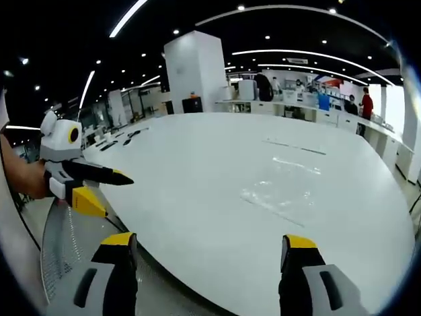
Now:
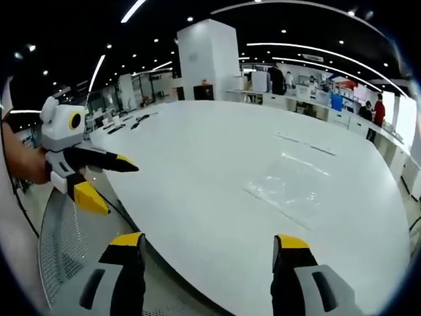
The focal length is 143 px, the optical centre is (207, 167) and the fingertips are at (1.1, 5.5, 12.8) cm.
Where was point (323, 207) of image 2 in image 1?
[318, 206]
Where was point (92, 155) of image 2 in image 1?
[89, 169]
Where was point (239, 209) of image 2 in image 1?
[235, 216]
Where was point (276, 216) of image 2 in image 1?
[272, 218]
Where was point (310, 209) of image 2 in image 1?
[305, 208]
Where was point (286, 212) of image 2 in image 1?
[282, 214]
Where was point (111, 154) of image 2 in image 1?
[107, 169]
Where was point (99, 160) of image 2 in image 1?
[96, 175]
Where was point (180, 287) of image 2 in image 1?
[183, 295]
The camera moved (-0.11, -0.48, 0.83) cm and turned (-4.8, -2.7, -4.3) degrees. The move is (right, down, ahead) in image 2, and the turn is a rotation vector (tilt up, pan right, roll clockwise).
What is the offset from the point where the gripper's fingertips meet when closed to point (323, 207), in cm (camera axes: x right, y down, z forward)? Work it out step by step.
In image 1: (318, 206)
Lens distortion: too large to triangulate
Estimated depth: about 23.0 cm
Right of the camera: about 25.9 cm
Down from the camera: about 9.0 cm
Offset = (right, down, depth) - fingertips = (25.9, 9.0, 23.0) - (1.1, 5.5, 12.8) = (24.8, 3.5, 10.2) cm
Between the fingers? no
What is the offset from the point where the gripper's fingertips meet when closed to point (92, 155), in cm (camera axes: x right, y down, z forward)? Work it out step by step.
In image 1: (89, 169)
Lens distortion: too large to triangulate
Estimated depth: about 19.3 cm
Right of the camera: about -20.6 cm
Down from the camera: about -2.2 cm
Offset = (right, down, depth) - fingertips = (-20.6, -2.2, 19.3) - (1.1, 5.5, 12.8) = (-21.7, -7.7, 6.5) cm
Between the fingers? no
